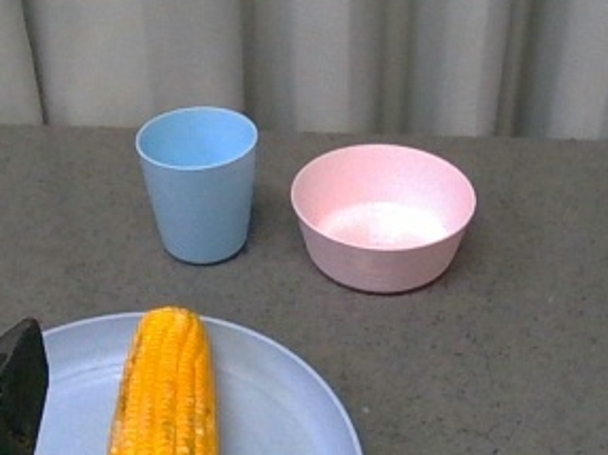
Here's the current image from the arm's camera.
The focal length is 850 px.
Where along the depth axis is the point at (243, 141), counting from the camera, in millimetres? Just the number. 562
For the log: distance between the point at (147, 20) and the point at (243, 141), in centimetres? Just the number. 16.7
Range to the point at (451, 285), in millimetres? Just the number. 544
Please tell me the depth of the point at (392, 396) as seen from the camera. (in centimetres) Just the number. 47.1
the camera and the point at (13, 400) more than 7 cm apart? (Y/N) Y
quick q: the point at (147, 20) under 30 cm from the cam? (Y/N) N
